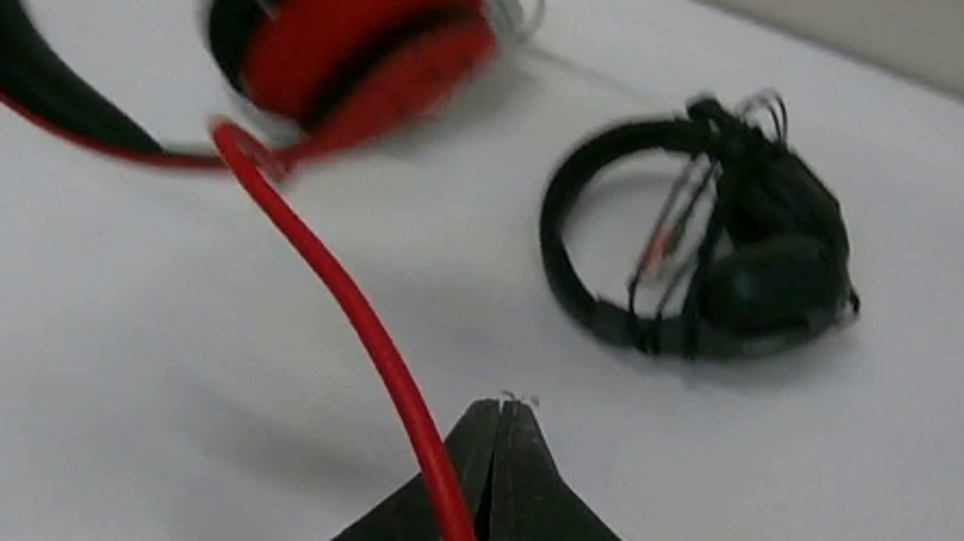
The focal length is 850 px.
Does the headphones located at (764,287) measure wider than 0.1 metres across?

Yes

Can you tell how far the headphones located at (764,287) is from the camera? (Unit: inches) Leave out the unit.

17.4

